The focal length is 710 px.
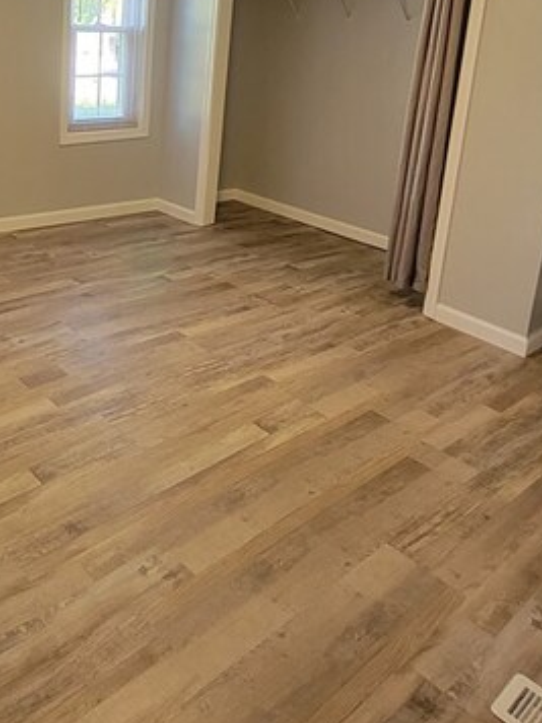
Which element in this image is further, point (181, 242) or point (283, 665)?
point (181, 242)

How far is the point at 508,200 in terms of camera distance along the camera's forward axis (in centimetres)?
358

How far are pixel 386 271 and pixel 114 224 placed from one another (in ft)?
6.33

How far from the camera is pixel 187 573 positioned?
218 centimetres

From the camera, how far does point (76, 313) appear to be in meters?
3.54

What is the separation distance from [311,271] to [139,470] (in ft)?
7.58

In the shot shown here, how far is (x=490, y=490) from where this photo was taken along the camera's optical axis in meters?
2.76

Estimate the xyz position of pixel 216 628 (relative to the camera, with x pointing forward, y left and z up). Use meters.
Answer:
(2.04, 0.16, -0.64)

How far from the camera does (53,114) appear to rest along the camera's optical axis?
436 cm

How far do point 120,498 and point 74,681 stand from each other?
0.64 metres

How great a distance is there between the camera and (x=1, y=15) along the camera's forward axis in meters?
3.78

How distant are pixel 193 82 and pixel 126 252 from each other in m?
1.39

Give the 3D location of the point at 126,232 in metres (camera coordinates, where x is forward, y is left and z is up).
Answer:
(4.81, 1.01, 0.91)

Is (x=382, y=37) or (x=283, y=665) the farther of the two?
(x=382, y=37)

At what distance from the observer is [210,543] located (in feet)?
7.52

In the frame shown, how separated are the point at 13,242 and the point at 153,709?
128 inches

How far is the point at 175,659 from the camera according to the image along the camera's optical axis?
1.94 metres

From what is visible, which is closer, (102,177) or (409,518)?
(409,518)

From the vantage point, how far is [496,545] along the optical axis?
2.52 m

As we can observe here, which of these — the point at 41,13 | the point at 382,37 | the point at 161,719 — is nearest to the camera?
the point at 161,719

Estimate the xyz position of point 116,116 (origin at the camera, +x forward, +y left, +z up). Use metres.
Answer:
(4.83, 1.11, 1.78)

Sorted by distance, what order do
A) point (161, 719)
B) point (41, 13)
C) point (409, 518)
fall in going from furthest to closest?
point (41, 13) → point (409, 518) → point (161, 719)

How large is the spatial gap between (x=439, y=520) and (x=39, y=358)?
168 cm
